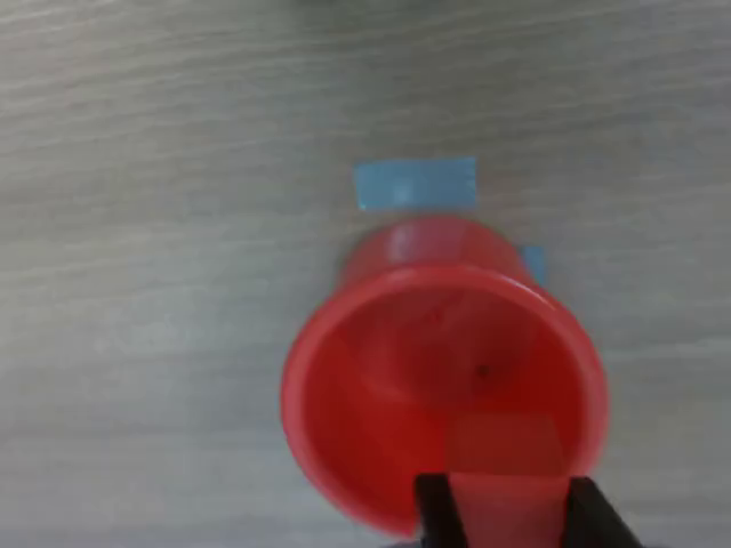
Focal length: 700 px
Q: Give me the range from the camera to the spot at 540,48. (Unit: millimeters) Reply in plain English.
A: The z-distance from the camera to the spot at 540,48 is 237 millimeters.
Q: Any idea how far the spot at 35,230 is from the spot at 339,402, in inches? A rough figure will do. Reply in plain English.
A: The straight-line distance between the spot at 35,230 and the spot at 339,402 is 5 inches.
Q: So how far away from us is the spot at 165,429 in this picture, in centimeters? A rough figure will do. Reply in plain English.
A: From where the picture was taken, the spot at 165,429 is about 30 centimeters away.
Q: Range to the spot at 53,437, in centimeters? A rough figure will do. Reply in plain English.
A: From the viewpoint of this photo, the spot at 53,437 is 31 centimeters away.
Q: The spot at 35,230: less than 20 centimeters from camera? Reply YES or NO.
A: NO.
